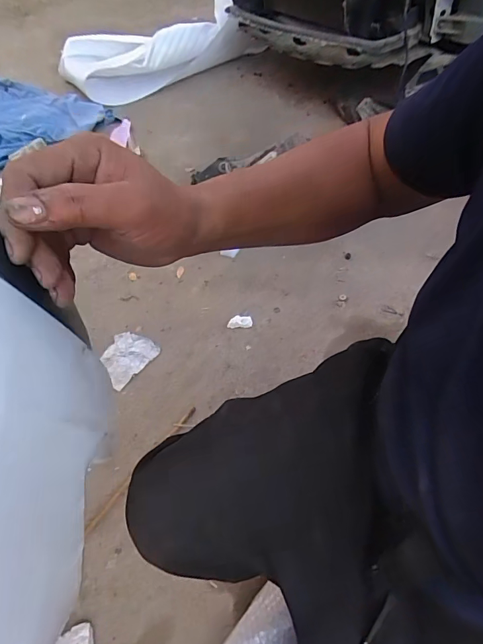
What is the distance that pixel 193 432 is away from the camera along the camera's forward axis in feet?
1.68

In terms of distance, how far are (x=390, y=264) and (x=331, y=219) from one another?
2.857 feet

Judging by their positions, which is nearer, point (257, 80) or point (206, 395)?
point (206, 395)

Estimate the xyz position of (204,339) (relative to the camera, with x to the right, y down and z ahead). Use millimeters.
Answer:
(-100, 47, 1090)

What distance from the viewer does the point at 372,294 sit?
113.3 cm

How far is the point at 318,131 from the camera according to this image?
167.2 cm

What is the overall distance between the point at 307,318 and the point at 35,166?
904 millimetres

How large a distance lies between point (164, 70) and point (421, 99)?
208.8 cm

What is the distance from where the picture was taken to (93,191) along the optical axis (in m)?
0.23

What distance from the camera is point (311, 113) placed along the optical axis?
1840 mm

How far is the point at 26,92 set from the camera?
1962 mm

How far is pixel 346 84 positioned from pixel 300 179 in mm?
1480

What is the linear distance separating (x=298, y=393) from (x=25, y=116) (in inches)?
79.01

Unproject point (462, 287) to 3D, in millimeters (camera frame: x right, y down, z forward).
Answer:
(143, -22, 262)

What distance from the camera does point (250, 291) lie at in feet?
3.87

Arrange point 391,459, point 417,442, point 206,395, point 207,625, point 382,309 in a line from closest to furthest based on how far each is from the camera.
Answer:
1. point 417,442
2. point 391,459
3. point 207,625
4. point 206,395
5. point 382,309

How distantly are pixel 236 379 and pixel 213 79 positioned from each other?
6.296 ft

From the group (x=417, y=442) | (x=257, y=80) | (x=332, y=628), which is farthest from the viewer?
(x=257, y=80)

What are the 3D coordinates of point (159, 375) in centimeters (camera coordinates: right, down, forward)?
(-20.9, 13.7, 102.9)

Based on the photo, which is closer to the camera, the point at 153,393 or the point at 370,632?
the point at 370,632

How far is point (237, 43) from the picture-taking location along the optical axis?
212.5cm

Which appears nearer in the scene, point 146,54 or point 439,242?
point 439,242

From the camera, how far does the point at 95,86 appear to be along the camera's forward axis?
6.581 feet
